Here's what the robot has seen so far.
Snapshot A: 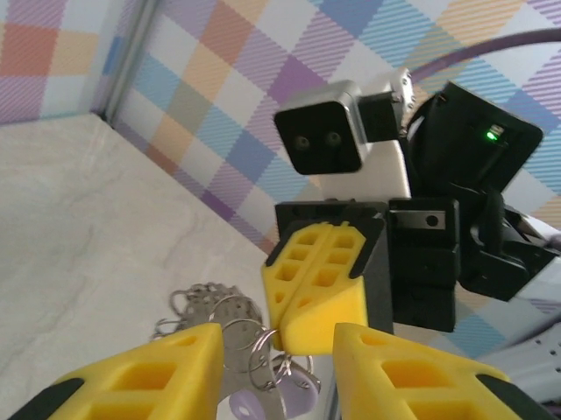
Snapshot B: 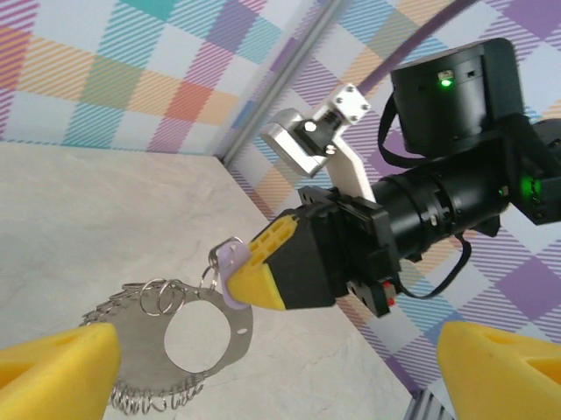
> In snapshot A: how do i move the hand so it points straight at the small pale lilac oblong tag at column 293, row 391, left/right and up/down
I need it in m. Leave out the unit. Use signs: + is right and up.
(+0.007, -0.057)
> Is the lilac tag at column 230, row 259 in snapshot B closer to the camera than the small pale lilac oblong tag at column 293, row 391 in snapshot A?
No
